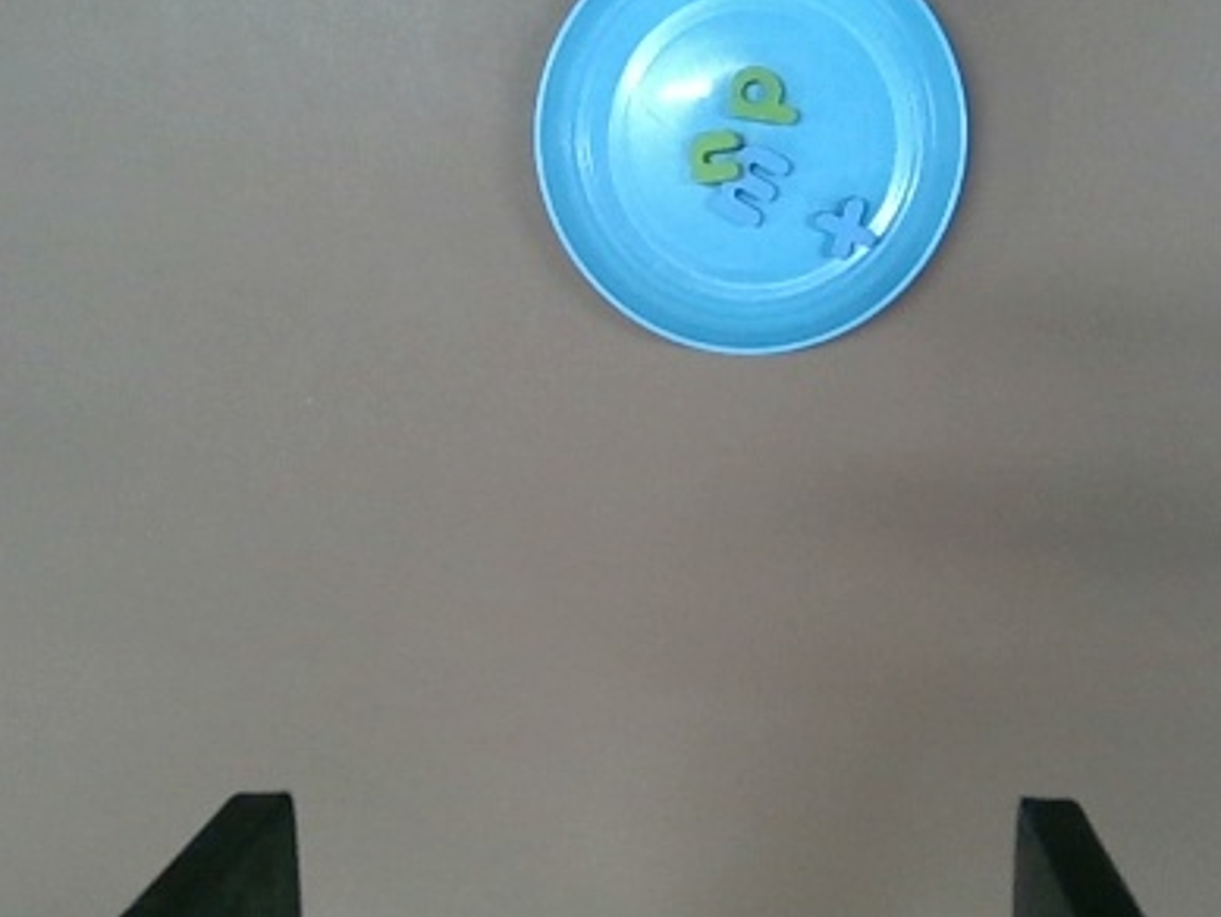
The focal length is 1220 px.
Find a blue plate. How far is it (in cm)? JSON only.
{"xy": [751, 136], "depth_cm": 57.9}
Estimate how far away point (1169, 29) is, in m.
0.568
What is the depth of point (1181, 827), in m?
0.656
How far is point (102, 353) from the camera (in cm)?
62.0
